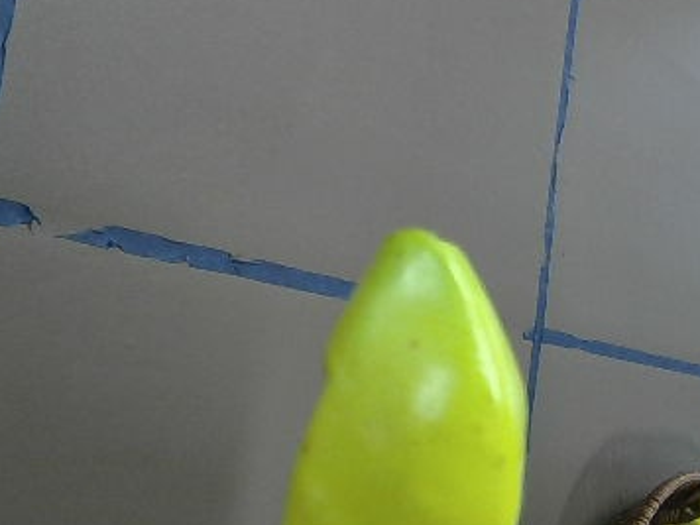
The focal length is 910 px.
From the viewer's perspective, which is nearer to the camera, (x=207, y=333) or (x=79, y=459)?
(x=79, y=459)

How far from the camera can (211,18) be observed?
396 mm

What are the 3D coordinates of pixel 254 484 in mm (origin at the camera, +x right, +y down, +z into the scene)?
(-44, 102, 424)

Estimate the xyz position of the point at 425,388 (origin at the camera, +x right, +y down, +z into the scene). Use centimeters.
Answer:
(1.3, 2.2, 16.3)

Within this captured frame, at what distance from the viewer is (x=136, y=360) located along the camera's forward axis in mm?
373

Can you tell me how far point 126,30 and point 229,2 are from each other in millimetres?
58

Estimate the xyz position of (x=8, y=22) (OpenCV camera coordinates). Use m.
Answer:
(-0.124, -0.087, 0.326)

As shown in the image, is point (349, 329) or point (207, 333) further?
point (207, 333)

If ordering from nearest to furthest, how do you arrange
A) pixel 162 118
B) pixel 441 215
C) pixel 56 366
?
pixel 56 366, pixel 162 118, pixel 441 215

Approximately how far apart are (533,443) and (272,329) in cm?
24.9

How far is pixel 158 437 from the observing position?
38.3cm

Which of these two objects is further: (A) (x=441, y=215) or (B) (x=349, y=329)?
(A) (x=441, y=215)

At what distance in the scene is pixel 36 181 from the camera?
13.27 inches

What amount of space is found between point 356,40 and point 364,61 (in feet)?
0.039

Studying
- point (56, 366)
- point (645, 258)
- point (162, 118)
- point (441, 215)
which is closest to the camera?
point (56, 366)

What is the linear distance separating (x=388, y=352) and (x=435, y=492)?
0.026 metres

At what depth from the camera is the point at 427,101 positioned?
1.681 ft

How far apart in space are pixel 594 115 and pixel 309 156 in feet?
0.959

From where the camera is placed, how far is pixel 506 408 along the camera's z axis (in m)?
0.161

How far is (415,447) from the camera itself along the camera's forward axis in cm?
15.9

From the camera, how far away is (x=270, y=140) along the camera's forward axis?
424mm

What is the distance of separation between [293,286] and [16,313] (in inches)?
5.64

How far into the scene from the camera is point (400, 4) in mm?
492
